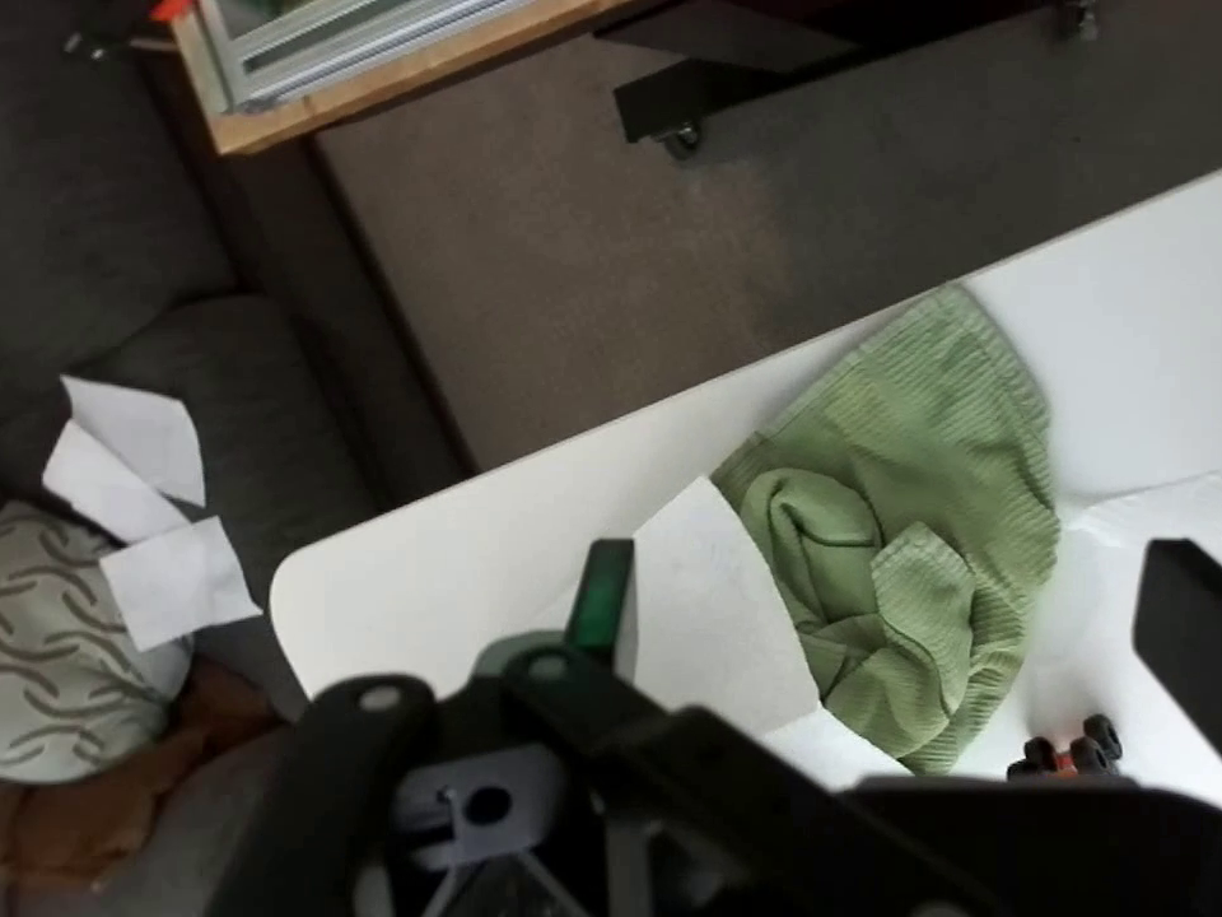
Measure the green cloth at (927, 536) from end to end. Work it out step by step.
Physical size ~ 20.5 cm
Edge pixels: (809, 390), (1022, 654)
Apparent size = sqrt((1022 - 809)**2 + (654 - 390)**2) = 339 px
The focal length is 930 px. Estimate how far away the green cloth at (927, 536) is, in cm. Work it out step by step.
Depth = focal length * physical size / apparent size = 930 * 20.5 / 339 = 56.2 cm
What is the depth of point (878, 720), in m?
0.567
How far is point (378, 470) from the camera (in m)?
1.522
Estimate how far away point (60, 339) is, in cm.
136.2
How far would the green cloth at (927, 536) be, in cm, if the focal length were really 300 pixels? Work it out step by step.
Depth = focal length * physical size / apparent size = 300 * 20.5 / 339 = 18.1 cm
